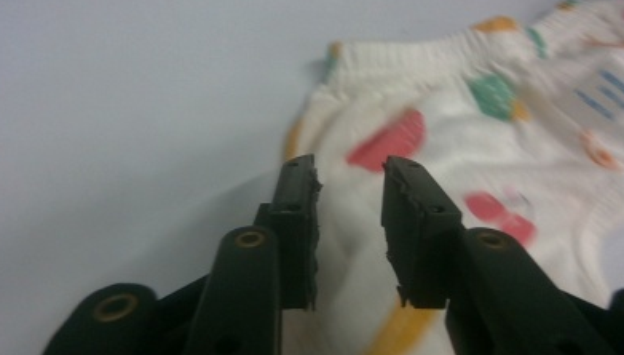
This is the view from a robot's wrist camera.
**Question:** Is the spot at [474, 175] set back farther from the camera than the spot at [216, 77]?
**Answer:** no

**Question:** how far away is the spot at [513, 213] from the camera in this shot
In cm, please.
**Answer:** 12.1

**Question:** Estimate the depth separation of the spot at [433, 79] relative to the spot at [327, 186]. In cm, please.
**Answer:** 4.3

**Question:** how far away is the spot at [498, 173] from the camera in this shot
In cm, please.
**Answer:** 13.3

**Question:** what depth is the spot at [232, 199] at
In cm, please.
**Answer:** 13.0

